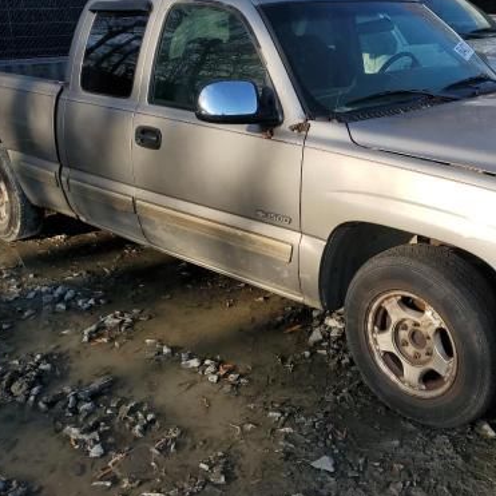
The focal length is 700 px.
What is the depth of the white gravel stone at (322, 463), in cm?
286.2
